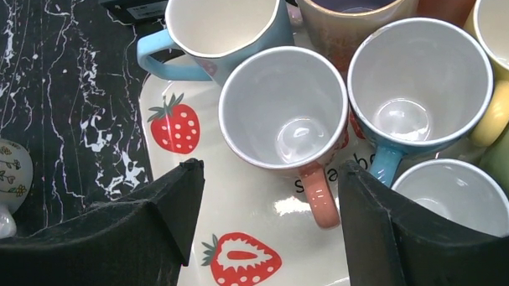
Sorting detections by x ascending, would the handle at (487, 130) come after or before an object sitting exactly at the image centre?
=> after
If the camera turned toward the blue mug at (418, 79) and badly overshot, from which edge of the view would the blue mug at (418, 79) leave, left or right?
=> left
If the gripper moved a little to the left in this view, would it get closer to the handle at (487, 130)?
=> no
